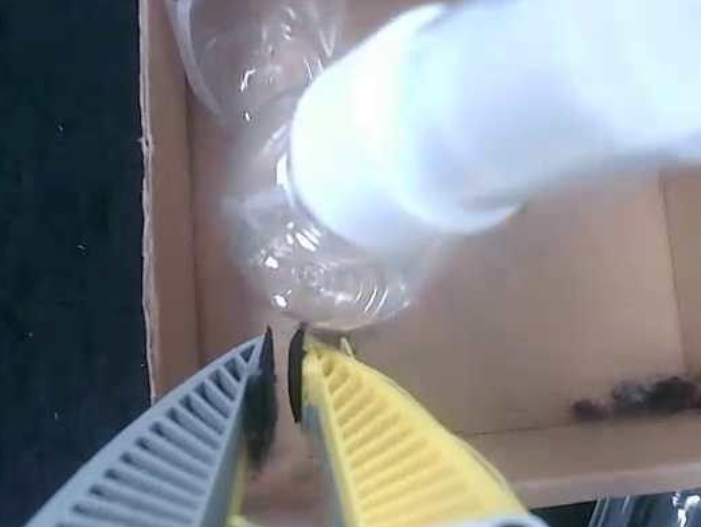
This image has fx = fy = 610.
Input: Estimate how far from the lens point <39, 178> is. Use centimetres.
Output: 17.1
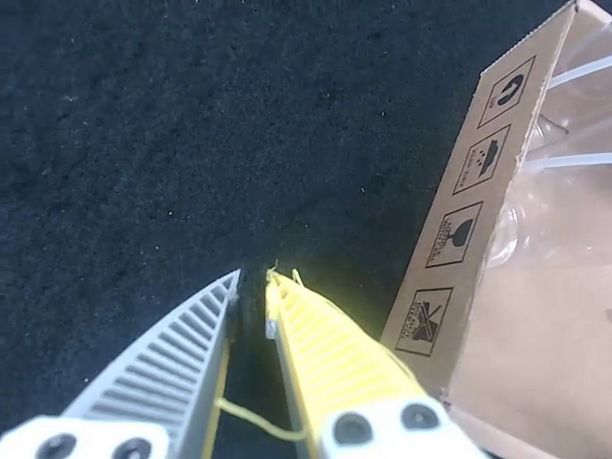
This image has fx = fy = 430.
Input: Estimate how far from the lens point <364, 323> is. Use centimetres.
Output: 16.2
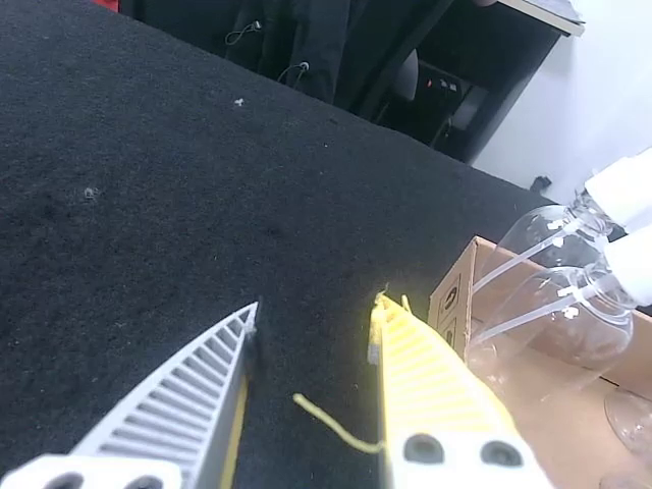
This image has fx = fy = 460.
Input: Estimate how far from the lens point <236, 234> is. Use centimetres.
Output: 25.6
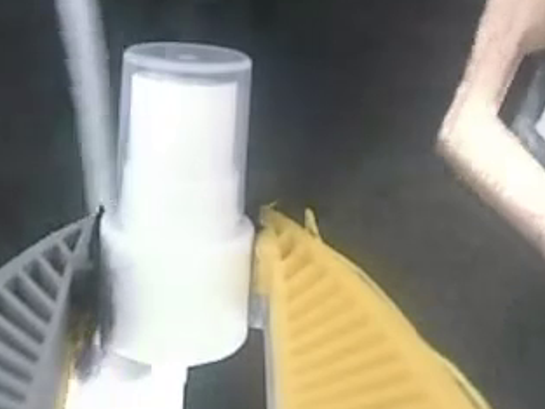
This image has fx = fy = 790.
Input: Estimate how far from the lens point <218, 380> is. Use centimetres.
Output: 17.8
